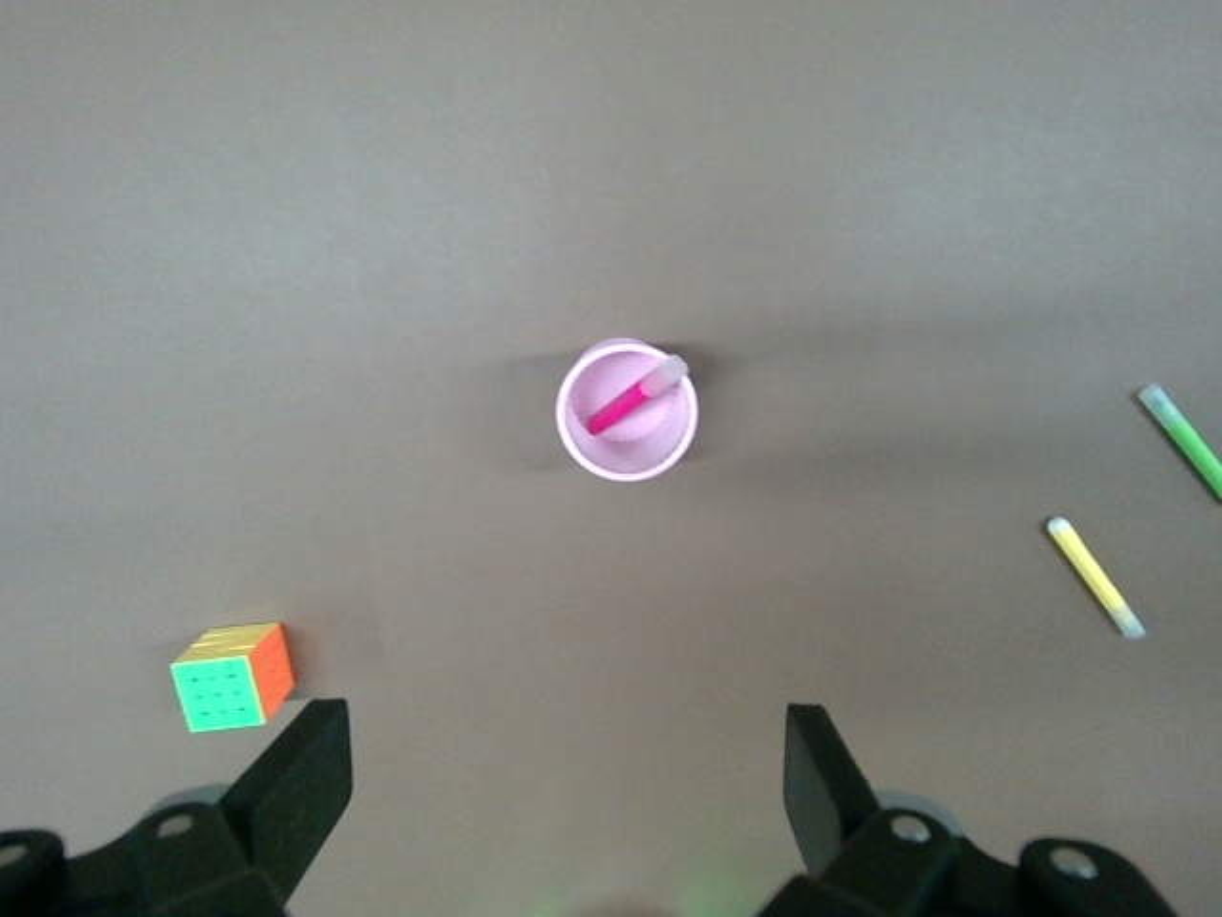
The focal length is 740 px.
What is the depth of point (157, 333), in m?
0.56
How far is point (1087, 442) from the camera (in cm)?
58.9
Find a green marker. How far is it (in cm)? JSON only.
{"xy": [1182, 436], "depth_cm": 58.1}
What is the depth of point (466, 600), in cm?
61.2
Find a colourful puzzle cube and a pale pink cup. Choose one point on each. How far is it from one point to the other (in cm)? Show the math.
Colourful puzzle cube: pixel (233, 675), depth: about 56.1 cm
Pale pink cup: pixel (627, 411), depth: about 51.6 cm
Offset in the image plane: about 35.9 cm
Depth offset = 56.1 - 51.6 = 4.5 cm
Straight-line distance = sqrt(offset in the image plane^2 + depth offset^2) = sqrt(35.9^2 + 4.5^2) = 36.2 cm
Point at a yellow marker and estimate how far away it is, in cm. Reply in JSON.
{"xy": [1095, 574], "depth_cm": 60.7}
